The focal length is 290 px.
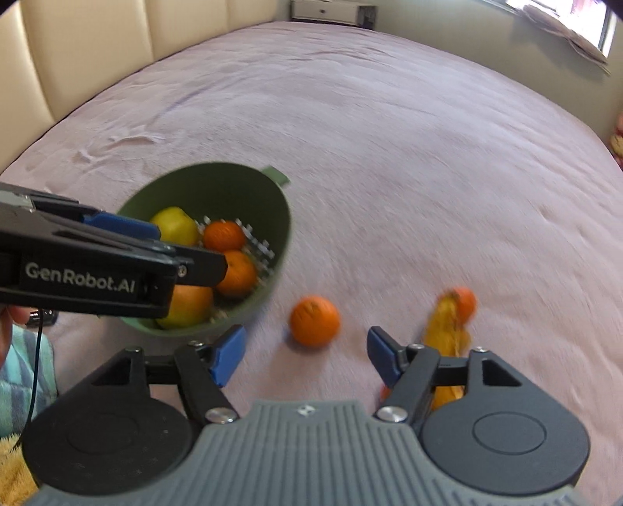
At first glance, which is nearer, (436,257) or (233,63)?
(436,257)

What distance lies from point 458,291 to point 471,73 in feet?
3.561

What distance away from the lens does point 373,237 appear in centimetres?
34.3

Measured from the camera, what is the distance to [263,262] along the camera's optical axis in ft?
1.043

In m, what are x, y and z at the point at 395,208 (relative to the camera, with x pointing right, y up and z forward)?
(0.117, 0.072, 0.370)

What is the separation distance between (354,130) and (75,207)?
0.468 meters

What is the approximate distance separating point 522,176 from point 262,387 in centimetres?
57.8

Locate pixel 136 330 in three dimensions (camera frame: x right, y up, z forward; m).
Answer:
(-0.181, -0.072, 0.267)

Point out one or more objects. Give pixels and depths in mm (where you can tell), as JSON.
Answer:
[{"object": "banana", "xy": [447, 327], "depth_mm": 235}, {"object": "larger orange fruit", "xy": [191, 304], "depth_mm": 242}, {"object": "striped cloth", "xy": [23, 373]}, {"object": "yellow-green apple", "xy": [175, 225], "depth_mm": 279}, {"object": "green colander bowl", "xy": [280, 217], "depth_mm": 276}, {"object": "padded headboard", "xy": [78, 51]}]

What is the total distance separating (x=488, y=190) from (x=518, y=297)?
0.199 m

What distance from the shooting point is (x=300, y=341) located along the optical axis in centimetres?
25.8

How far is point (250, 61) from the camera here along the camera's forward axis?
2.435ft

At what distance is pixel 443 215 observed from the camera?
1.200ft

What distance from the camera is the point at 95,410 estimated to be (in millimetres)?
48

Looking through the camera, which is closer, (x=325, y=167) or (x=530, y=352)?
(x=530, y=352)

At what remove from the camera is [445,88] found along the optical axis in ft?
2.211

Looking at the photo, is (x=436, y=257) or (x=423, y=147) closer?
(x=436, y=257)

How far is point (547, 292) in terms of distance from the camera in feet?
0.963
